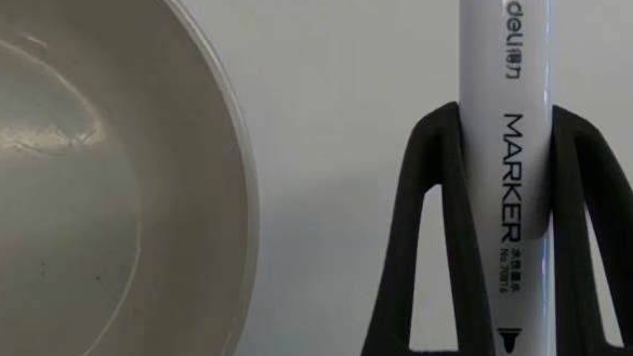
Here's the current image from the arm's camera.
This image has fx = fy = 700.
Q1. I'd like the distance from the camera to the point at (338,87). [cm]
A1. 19.2 centimeters.

Q2. Distance between the point at (89,237) and the point at (305,15) please
[cm]
A2. 7.8 centimeters.

Q3. Has the point at (289,193) got more than 8 centimeters of space between it and the camera?
A3. Yep.

Q4. Compute the norm of the vector from the point at (504,21) to the point at (505,75). [cm]
A4. 0.9 centimeters.

Q5. Need the camera-distance difference: the point at (8,272) minus the point at (505,75). [cm]
A5. 5.0 centimeters.

